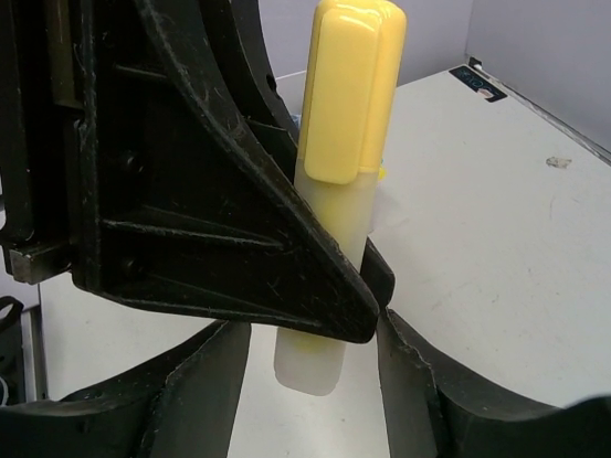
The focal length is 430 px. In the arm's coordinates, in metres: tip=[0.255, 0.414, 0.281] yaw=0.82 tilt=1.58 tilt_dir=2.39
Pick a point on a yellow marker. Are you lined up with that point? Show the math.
Yellow marker: pixel (357, 33)
Going straight down, the gripper lands at: (311, 319)
Error right in the image: about 0.019 m
Error up in the image: about 0.024 m
Image right, in the arm's axes = (cos(yaw), sin(yaw)) = (cos(0.82), sin(0.82)) = (0.682, 0.731)
Image up, in the arm's axes = (-sin(yaw), cos(yaw)) = (-0.731, 0.682)
Move = error right * image right + error up * image up = 0.019 * (0.682, 0.731) + 0.024 * (-0.731, 0.682) = (-0.005, 0.030) m
New position = tip + move = (0.255, 0.414) + (-0.005, 0.030) = (0.250, 0.444) m
Length of the move = sqrt((-0.005)^2 + 0.030^2) = 0.030 m
Lined up (within 0.02 m)? 0.030 >= 0.02, so no
